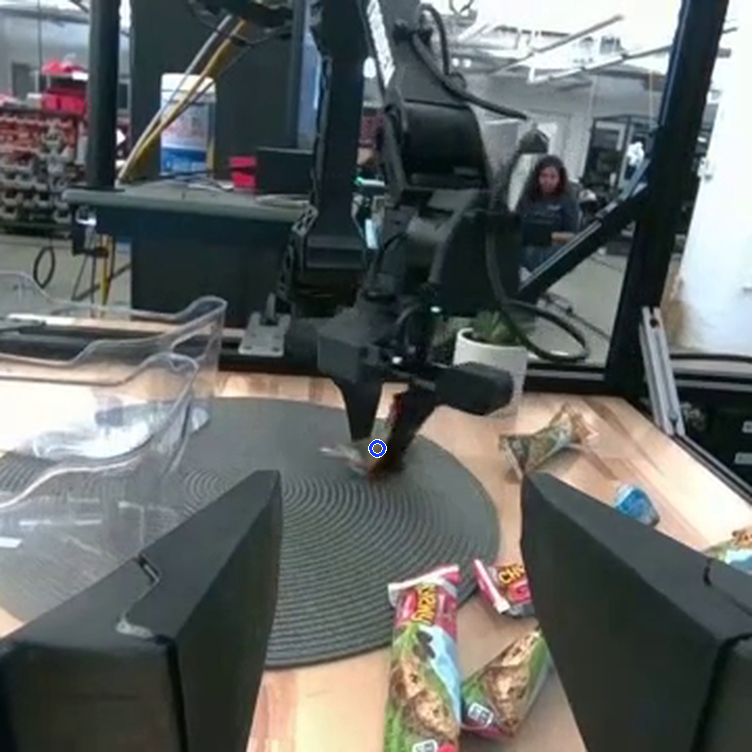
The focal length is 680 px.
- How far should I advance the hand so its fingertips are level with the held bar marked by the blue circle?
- 0.377 m
